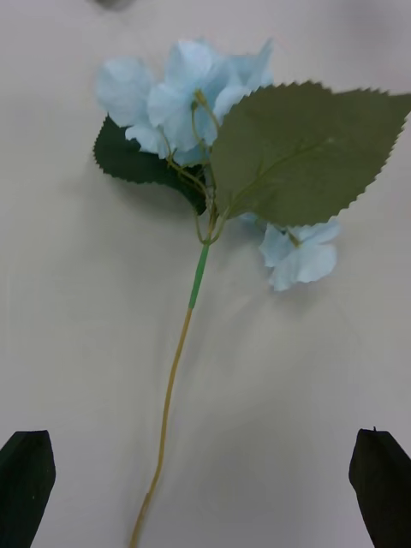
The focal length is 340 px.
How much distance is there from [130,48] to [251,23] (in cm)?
12.8

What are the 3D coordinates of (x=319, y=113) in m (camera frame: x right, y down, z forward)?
(0.061, -0.085, 0.175)

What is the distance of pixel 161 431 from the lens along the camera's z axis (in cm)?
22.5

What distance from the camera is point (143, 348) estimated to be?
23.1cm

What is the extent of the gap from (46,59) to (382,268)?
13.00 inches

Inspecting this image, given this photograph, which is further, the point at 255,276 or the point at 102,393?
the point at 255,276

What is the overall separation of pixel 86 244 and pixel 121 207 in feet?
0.12

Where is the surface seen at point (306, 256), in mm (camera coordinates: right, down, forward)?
(76, -13, 248)

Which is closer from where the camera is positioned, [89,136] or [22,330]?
[22,330]

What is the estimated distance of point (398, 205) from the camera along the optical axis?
1.101ft

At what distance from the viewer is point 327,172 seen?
20.3 cm

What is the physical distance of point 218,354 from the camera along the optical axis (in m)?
0.25

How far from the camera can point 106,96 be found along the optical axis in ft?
0.62

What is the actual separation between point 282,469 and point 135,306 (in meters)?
0.16

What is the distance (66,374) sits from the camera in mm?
213

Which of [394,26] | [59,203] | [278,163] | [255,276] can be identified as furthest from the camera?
[394,26]

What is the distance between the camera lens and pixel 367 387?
0.28 metres

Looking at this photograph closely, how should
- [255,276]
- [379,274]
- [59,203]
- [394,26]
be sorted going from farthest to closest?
[394,26], [379,274], [255,276], [59,203]

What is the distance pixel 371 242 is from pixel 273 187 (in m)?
0.15

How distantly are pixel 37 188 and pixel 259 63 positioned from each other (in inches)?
6.35

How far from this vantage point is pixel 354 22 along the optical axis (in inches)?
14.44

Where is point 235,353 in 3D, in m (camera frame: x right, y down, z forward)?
(0.024, 0.059, 0.252)

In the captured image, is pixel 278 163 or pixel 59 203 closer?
pixel 278 163
